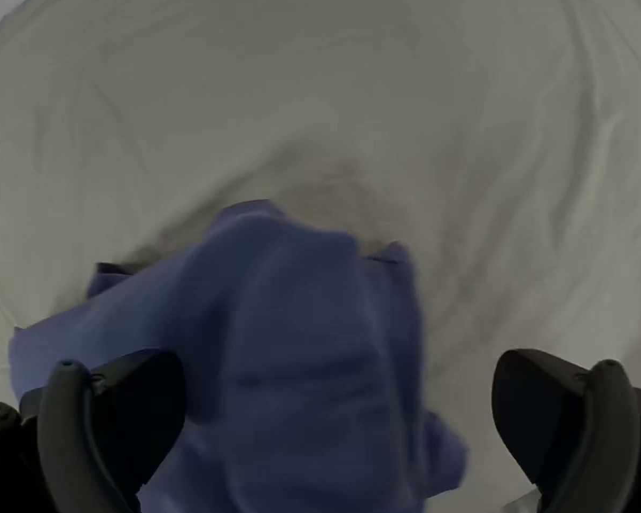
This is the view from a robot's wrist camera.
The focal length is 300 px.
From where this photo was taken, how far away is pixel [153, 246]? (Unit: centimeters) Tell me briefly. The camera is separated from pixel [153, 246] by 15.7 cm.
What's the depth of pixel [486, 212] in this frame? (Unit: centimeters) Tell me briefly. The depth of pixel [486, 212] is 15.9 cm.
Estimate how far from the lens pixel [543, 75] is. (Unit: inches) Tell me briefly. From the viewpoint of this photo, pixel [543, 75] is 6.5 in away.
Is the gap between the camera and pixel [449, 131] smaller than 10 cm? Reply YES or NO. NO
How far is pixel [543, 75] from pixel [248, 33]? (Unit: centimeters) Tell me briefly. A string stretched from pixel [543, 75] to pixel [248, 33] would measure 23.5 cm.
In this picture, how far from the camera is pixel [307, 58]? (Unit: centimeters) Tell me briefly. Pixel [307, 58] lies at roughly 17.2 cm from the camera.
